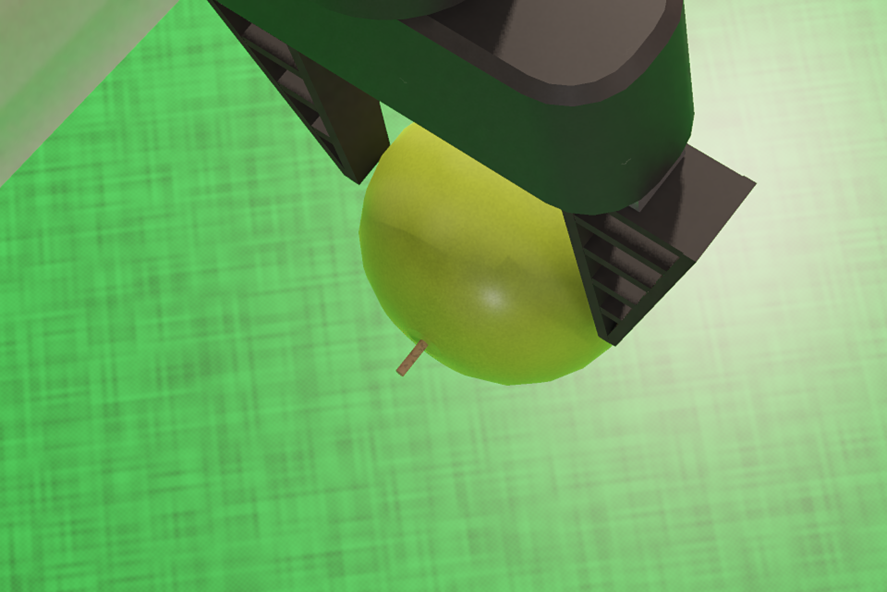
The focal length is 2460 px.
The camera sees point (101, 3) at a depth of 28.7 cm.
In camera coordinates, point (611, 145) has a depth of 47.8 cm.
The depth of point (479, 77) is 47.1 cm.
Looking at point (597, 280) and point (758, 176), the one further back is point (758, 176).
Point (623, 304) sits 57.8 cm from the camera.
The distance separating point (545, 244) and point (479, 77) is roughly 12.1 cm.
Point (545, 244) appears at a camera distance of 58.8 cm.
